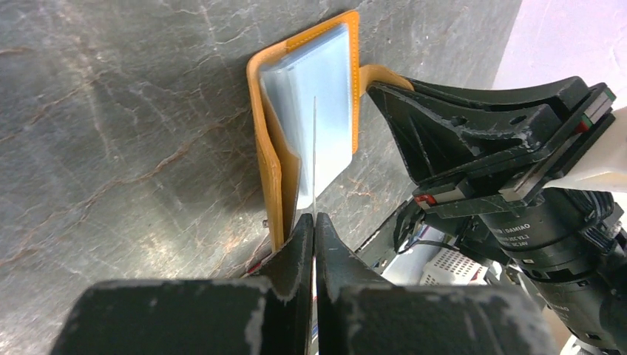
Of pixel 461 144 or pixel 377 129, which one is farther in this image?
pixel 377 129

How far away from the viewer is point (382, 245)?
0.44m

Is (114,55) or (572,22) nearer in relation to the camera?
(114,55)

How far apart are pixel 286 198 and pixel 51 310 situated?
0.10m

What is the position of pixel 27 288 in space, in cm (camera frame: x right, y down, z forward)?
(-10.1, 3.8, 11.0)

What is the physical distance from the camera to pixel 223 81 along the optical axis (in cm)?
13.9

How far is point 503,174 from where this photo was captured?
16.9cm

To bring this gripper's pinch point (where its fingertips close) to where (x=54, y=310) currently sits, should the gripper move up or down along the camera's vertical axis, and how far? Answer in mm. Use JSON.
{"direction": "down", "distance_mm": 31}

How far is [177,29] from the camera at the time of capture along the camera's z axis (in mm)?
115

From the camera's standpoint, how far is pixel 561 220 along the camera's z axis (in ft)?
0.54

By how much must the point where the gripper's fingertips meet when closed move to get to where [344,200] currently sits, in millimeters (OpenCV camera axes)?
(25, 1, 137)

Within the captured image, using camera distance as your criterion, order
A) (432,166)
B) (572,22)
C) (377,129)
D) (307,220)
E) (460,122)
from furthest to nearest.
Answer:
(572,22) > (377,129) > (432,166) > (460,122) > (307,220)

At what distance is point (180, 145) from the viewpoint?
13.5 cm

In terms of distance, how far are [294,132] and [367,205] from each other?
7.34 inches

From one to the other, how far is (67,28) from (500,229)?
0.21m

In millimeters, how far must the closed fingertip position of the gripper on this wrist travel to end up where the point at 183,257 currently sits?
71

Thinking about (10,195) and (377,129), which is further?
(377,129)

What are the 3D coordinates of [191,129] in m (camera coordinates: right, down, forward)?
(-0.054, -0.021, 0.136)

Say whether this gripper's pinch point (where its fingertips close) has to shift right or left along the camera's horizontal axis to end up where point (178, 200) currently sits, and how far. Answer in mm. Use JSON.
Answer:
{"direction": "left", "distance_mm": 62}

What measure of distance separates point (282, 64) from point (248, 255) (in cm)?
12.0

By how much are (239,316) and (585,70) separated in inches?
28.77

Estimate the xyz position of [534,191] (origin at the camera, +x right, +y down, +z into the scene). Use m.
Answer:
(0.097, 0.006, 0.143)

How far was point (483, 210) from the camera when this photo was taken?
17.6 centimetres

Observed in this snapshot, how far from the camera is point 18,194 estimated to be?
0.320 feet

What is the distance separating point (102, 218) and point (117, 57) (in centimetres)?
6.0

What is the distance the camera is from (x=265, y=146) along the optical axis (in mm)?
152

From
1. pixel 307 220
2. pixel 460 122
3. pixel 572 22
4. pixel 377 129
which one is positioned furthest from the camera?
pixel 572 22
